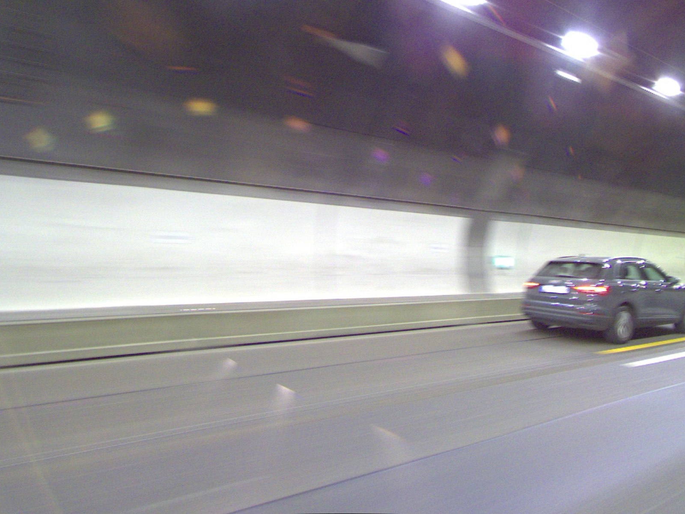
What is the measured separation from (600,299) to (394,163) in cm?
806

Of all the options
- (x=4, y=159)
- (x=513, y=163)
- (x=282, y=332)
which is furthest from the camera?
(x=513, y=163)

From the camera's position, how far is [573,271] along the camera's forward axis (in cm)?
711

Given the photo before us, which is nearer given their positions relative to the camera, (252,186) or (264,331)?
(264,331)

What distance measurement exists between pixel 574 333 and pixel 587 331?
0.44 m

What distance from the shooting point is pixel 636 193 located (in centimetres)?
2111

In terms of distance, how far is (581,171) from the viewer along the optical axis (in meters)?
18.1

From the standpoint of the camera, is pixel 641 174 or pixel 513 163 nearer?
pixel 513 163

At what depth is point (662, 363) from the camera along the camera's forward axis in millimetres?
6182

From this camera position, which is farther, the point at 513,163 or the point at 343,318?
the point at 513,163

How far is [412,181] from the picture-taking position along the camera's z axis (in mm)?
14644

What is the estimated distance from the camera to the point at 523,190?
1738 centimetres

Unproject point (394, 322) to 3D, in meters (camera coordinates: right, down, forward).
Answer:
(1.05, 1.25, 8.39)

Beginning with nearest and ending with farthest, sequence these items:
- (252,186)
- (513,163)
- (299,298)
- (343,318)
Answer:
(343,318) < (252,186) < (299,298) < (513,163)

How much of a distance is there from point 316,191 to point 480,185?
269 inches

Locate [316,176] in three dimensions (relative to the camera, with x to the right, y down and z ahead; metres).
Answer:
(-0.79, -2.38, 12.93)

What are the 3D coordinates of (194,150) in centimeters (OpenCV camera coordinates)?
(-384, -267, 1103)

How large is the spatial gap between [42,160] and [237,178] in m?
4.44

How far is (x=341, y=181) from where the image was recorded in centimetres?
1347

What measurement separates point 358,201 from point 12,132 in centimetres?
909

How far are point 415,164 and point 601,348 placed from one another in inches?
339

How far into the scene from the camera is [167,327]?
6.29 metres

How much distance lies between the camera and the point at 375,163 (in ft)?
44.5
